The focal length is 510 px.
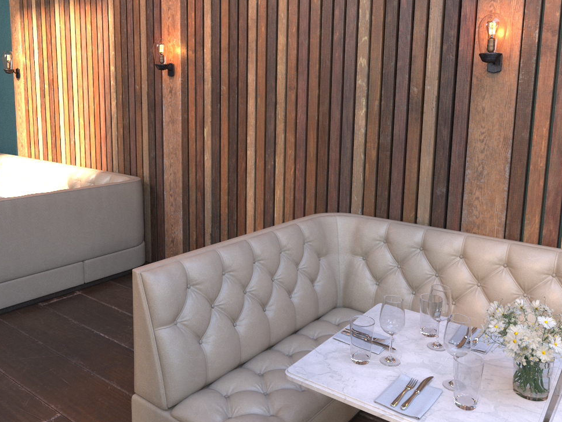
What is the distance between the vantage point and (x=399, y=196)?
3.36 meters

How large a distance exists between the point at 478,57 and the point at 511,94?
29 centimetres

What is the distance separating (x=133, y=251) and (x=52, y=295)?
0.79m

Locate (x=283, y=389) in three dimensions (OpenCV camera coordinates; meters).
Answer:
(0.01, 0.81, 2.41)

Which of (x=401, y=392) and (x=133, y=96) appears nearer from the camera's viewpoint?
(x=401, y=392)

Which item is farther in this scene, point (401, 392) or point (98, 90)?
point (98, 90)

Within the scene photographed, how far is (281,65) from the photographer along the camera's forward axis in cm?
374

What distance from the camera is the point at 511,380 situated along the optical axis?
1.83 m

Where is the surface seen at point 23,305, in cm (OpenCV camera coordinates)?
(-196, 71, 397)

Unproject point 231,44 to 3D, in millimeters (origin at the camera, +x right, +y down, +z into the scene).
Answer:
(-397, -1319, 4004)

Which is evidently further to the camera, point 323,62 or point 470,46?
point 323,62

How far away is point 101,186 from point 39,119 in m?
2.21

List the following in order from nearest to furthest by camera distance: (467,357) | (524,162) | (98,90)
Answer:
1. (467,357)
2. (524,162)
3. (98,90)

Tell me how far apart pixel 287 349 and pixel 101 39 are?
3.74m

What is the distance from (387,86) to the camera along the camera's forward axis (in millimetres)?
3272

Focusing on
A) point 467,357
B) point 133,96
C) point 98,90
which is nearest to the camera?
point 467,357

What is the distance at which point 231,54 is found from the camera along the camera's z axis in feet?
13.2

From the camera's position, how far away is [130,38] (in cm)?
472

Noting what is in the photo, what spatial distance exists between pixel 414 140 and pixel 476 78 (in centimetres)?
52

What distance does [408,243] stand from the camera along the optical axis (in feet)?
10.3

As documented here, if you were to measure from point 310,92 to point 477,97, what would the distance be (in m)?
1.17

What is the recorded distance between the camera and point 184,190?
4.61 m

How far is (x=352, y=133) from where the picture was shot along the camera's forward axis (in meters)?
3.50
